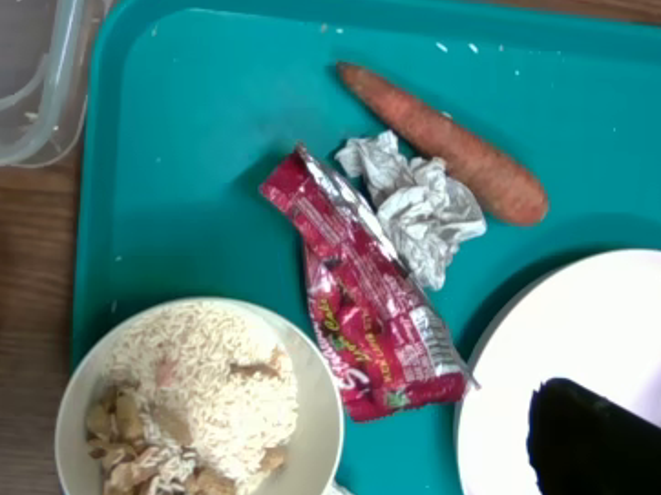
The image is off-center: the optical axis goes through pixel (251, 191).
Suppose the camera sits at the origin with axes x right, y down, z forward. Where, in mm, is the red wrapper? (62, 66, 273)
